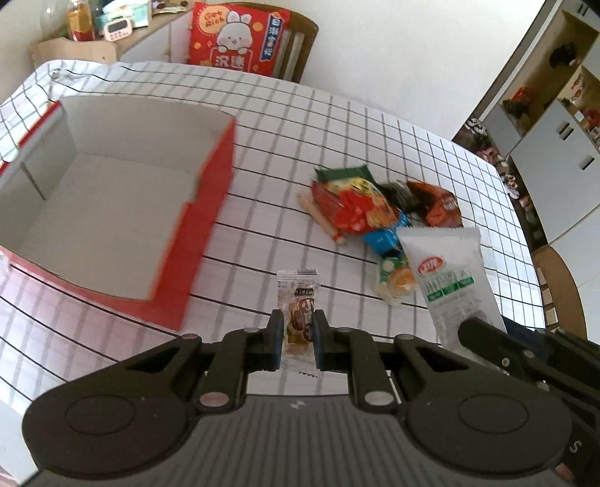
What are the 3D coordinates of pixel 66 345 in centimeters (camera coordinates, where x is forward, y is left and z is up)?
(21.2, 24.7, -10.3)

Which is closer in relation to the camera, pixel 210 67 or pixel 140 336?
pixel 140 336

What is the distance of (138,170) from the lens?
1.074 feet

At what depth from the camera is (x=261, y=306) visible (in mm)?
289

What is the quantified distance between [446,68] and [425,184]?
0.94 metres

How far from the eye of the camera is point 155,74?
1.460 ft

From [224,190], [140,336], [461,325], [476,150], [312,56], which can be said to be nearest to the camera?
[461,325]

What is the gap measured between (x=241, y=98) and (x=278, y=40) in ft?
2.05

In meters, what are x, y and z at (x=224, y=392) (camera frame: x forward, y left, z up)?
(0.061, 0.018, -0.035)

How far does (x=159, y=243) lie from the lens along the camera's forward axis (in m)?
0.29

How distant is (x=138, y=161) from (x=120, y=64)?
36.8cm

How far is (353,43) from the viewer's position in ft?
2.87

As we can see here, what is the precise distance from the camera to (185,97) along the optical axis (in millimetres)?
422

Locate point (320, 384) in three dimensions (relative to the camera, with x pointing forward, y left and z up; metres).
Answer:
(0.263, -0.024, -0.137)

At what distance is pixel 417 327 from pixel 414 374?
279mm

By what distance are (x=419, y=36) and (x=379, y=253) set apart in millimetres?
1029

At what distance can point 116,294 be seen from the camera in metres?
0.25

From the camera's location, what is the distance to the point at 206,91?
44.1 centimetres

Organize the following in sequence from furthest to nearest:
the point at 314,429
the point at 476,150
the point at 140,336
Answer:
the point at 476,150, the point at 140,336, the point at 314,429

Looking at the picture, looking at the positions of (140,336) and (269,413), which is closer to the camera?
(269,413)

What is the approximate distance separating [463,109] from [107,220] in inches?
55.46

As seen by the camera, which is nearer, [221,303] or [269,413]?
[269,413]

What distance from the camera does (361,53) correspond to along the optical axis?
0.91 m
